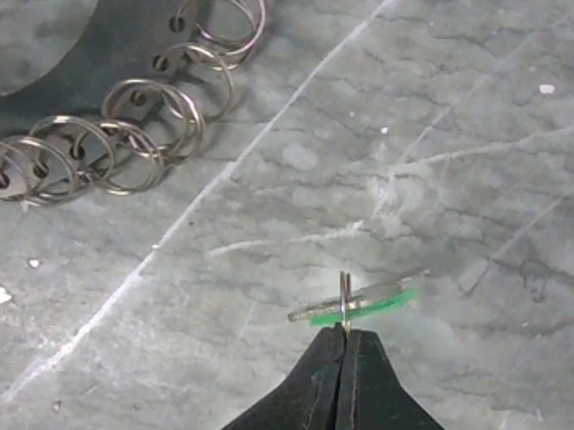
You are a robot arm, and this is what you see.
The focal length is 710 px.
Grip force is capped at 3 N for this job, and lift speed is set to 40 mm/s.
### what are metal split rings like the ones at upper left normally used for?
They're normally used to hold keys or tags together.

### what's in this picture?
A dark gripper is holding a small metal ring with a thin metal and green item on it, above a scratched grey surface, with a dark curved plate carrying metal rings at the upper left.

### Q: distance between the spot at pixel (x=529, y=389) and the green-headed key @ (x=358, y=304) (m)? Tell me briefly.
Around 0.059 metres, point to point.

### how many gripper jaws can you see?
Two

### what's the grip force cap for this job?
The grip force cap is 3 N.

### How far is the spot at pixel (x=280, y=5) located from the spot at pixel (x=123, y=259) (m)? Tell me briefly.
Straight line: 0.086 metres.

